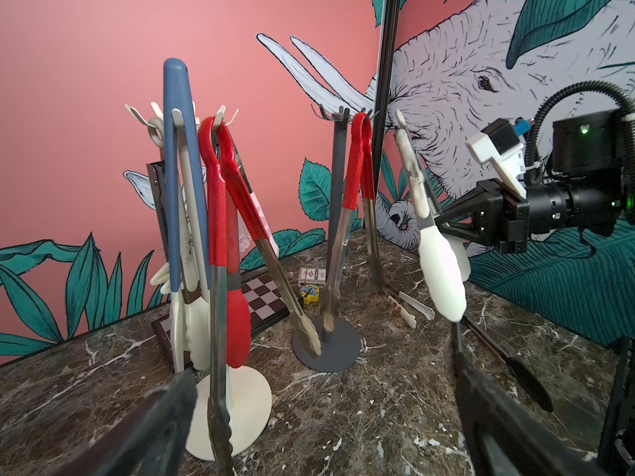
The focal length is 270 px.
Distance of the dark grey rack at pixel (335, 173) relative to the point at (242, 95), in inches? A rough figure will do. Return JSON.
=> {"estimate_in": 16}
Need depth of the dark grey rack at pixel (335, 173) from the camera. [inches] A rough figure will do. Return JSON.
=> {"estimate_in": 15}
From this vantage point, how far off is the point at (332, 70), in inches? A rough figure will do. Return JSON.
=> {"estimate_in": 30}
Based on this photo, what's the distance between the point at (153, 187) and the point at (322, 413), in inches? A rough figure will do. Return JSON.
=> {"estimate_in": 15}
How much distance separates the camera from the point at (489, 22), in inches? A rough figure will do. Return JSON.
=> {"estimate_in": 24}
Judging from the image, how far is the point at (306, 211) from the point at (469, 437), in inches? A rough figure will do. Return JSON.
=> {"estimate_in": 32}
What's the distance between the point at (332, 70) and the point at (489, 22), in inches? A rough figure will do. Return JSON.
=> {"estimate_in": 16}
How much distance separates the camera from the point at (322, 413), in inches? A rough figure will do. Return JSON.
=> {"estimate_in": 17}
